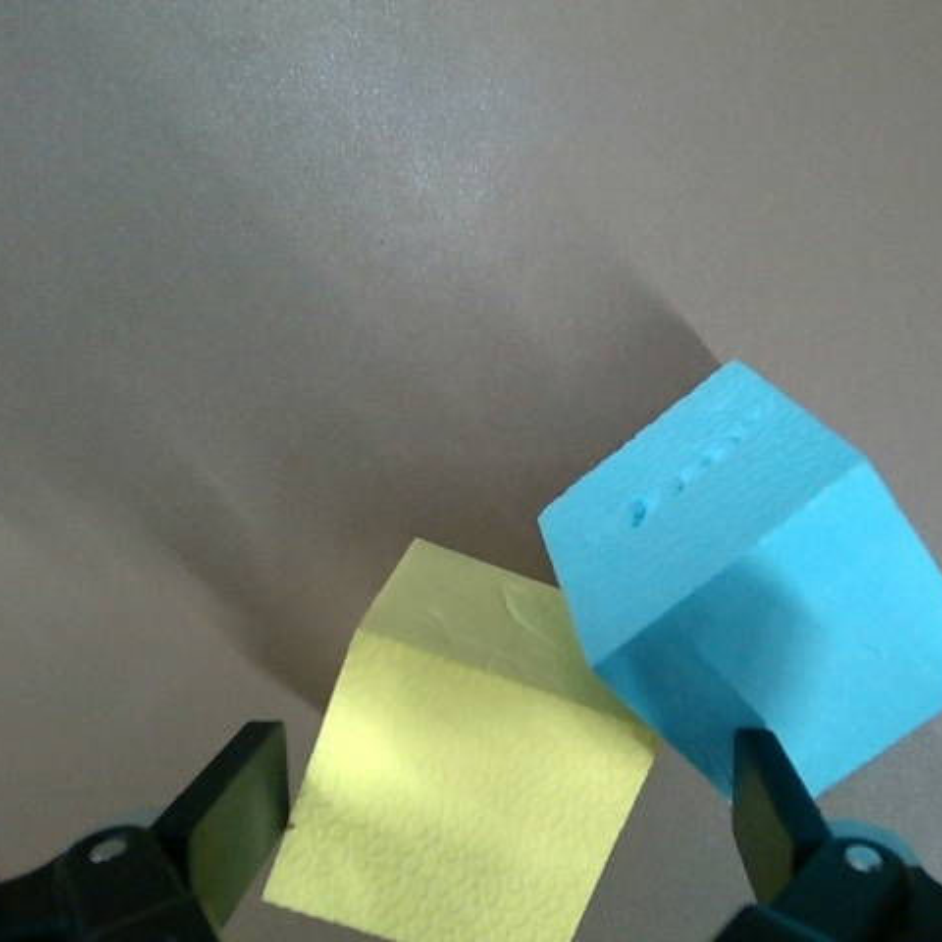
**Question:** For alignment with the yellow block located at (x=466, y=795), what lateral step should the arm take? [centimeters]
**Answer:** left by 0.7

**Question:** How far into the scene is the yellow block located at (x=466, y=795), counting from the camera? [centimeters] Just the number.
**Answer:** 14.2

